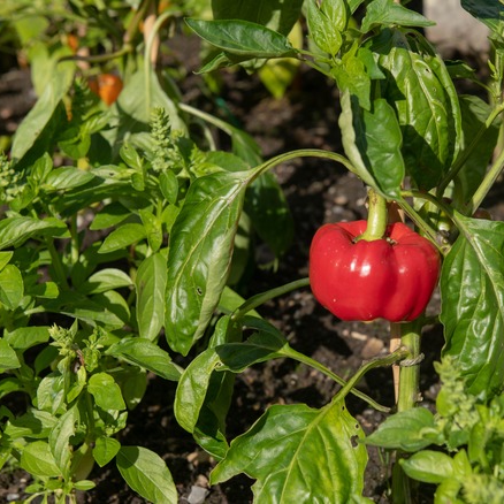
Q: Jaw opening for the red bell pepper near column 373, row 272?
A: 0.085 m
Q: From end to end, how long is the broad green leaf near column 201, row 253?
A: 0.122 m
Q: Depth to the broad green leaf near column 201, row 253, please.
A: 1.020 m
